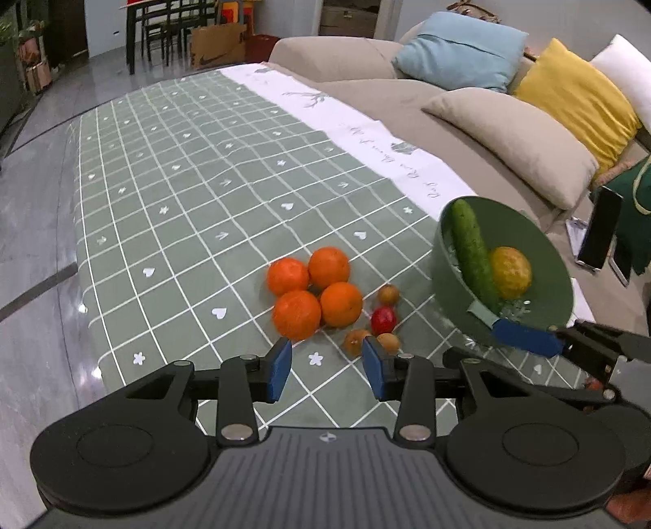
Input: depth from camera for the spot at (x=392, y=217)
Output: 42.0 cm
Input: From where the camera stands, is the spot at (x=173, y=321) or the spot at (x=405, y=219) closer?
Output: the spot at (x=173, y=321)
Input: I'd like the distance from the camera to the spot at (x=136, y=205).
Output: 37.2 cm
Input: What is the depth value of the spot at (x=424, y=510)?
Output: 3.9 cm
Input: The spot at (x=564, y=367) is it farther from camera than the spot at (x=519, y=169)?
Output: no
